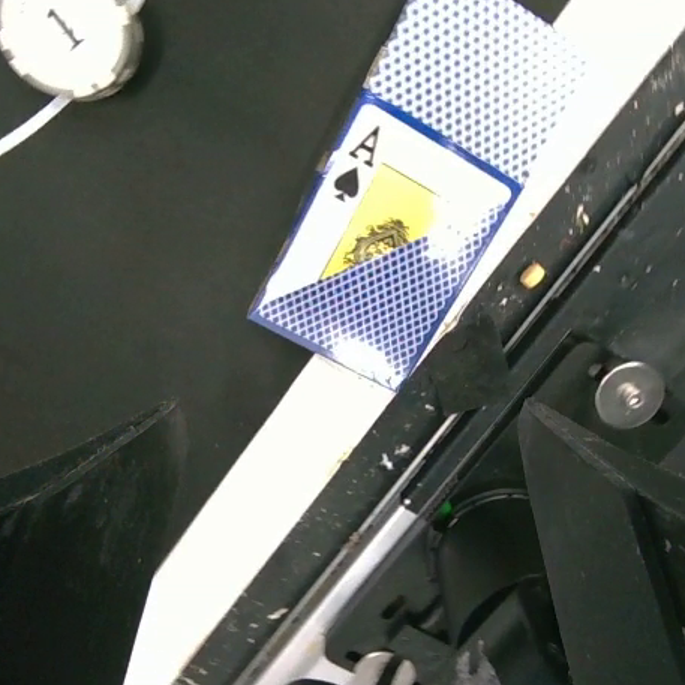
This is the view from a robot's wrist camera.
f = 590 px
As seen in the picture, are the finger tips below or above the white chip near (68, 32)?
below
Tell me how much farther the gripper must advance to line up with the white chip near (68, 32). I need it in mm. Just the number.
108
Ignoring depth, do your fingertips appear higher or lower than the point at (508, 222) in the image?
lower
